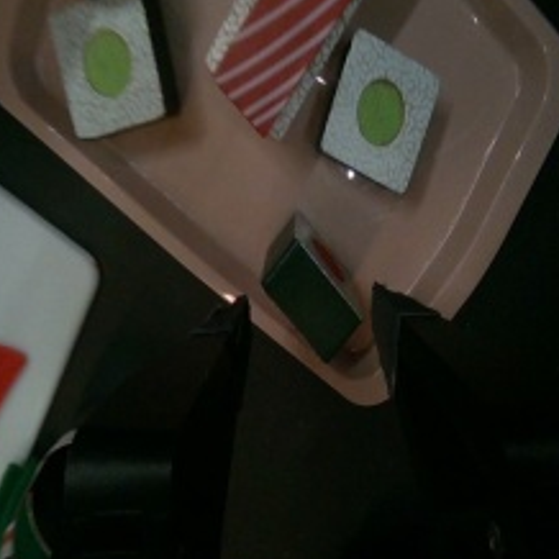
what is distance of the spot at pixel (211, 332) to the camera
Tell me briefly.
0.114 meters from the camera.
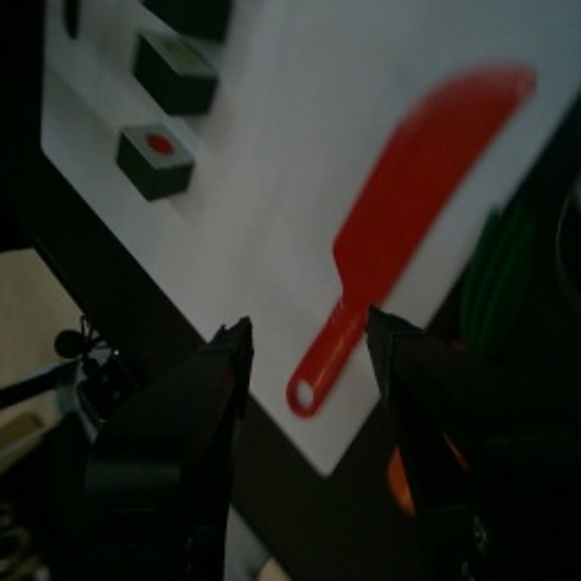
what is distance of the red knife at (398, 205) to the camera
Tell me briefly.
0.204 meters from the camera.
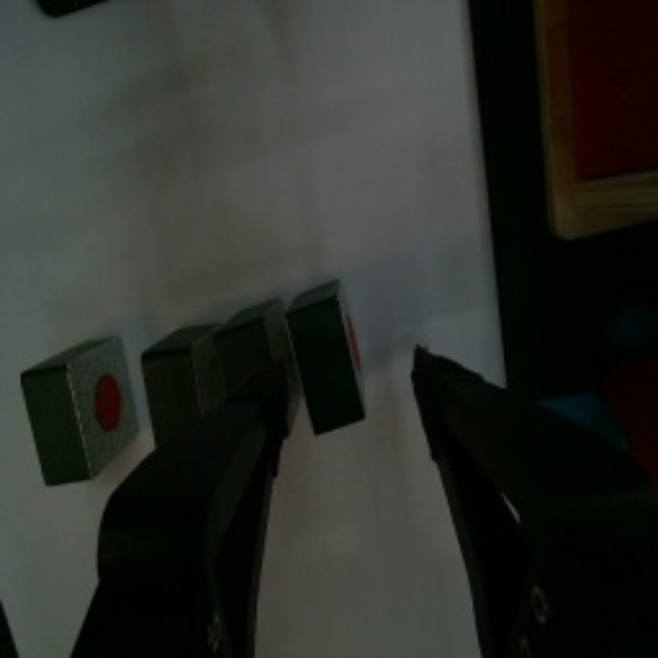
what is distance of the flat white cutting board at (232, 158) to the camera
Tell me briefly.
0.177 meters from the camera.
